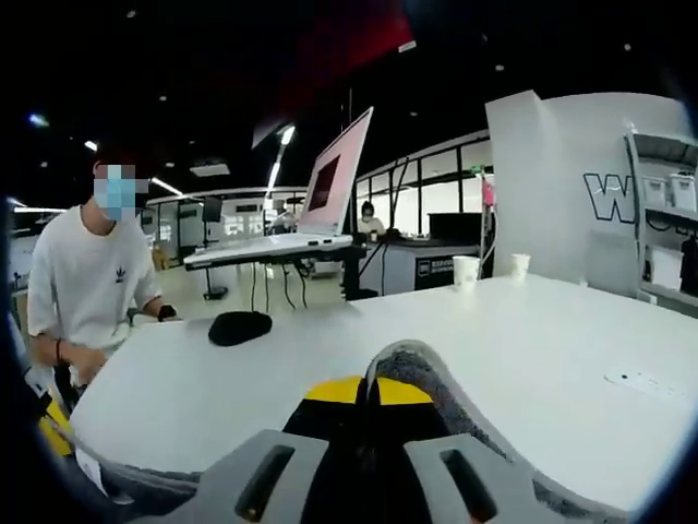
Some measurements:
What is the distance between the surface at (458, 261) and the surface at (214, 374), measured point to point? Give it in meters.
0.524 meters
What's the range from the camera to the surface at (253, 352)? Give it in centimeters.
25.8 centimeters
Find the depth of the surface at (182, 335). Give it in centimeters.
27.3 centimeters
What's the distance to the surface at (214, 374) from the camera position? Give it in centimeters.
19.8 centimeters
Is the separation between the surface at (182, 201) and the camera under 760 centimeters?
yes
